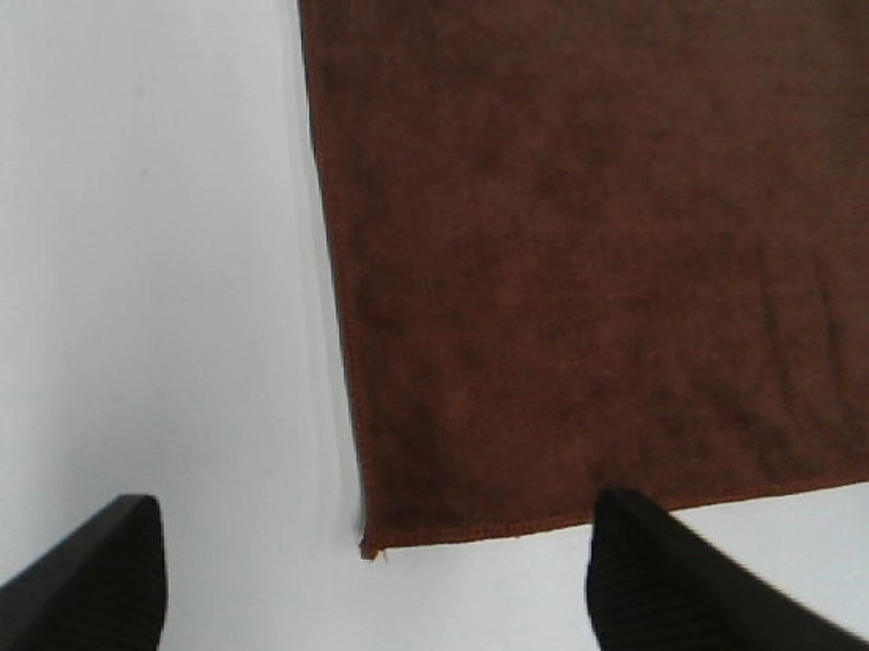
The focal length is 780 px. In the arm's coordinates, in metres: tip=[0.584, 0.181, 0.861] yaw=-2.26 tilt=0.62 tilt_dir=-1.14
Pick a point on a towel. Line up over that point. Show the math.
Towel: at (600, 254)
Spot straight below the gripper: (243, 518)
Offset right in the image ≈ 0.134 m
Offset up in the image ≈ 0.100 m
Image right, in the arm's axes = (cos(yaw), sin(yaw)) = (cos(-2.26), sin(-2.26)) = (-0.636, -0.772)
Image up, in the arm's axes = (-sin(yaw), cos(yaw)) = (0.772, -0.636)
Move = offset right × image right + offset up × image up = 0.134 × (-0.636, -0.772) + 0.100 × (0.772, -0.636) = (-0.008, -0.167) m
New position = tip + move = (0.584, 0.181) + (-0.008, -0.167) = (0.576, 0.014) m
Distance to move = √((-0.008)² + (-0.167)²) = 0.167 m
Lined up already (within 0.02 m)? 0.167 ≥ 0.02, so no
